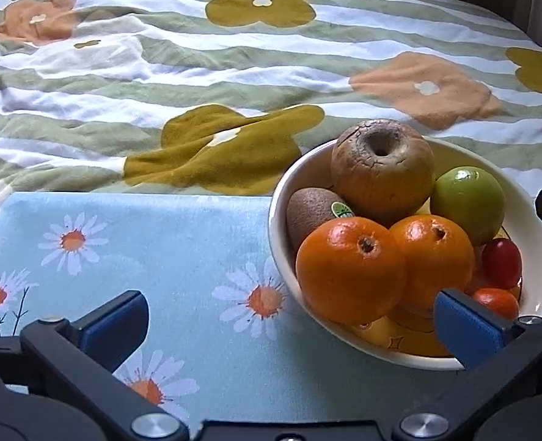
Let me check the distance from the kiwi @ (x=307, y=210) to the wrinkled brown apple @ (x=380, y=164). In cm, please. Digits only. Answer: 5.4
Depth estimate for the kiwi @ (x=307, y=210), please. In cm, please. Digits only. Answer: 27.6
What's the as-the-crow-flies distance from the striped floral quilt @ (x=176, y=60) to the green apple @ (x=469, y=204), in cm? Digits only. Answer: 71.4
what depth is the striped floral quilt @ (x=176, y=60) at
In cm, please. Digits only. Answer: 84.1
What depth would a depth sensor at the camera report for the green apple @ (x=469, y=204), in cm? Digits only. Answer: 27.5
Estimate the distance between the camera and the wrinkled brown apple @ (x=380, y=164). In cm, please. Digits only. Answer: 27.7
